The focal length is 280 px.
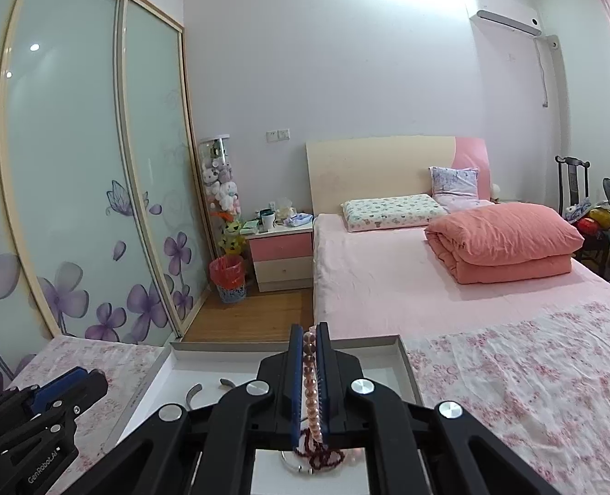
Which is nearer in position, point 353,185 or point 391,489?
point 391,489

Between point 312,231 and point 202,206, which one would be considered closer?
point 312,231

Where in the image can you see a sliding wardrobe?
(71, 170)

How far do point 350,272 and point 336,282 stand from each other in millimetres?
102

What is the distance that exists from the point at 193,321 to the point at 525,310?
1907mm

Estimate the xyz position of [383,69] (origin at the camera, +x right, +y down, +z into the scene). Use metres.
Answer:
(0.592, -1.381, 1.819)

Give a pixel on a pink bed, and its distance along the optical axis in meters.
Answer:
(402,275), 1.170 meters

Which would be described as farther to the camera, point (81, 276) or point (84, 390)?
point (81, 276)

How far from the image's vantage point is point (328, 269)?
51.53 inches

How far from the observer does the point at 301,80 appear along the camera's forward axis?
188.3 centimetres

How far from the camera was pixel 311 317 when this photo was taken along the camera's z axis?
5.602 ft

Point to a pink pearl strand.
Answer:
[310, 376]

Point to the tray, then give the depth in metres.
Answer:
(397, 362), 0.320 metres

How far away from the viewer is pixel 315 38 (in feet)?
5.758

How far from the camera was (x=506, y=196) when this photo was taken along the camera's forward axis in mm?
2090

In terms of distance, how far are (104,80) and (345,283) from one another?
1.595 meters

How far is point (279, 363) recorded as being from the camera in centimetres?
8.9

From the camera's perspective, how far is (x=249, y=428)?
0.192 ft

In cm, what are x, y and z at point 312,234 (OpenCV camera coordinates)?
(4.9, -8.5, 191.1)

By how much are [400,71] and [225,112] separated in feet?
4.582

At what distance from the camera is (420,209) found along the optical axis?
1711 millimetres
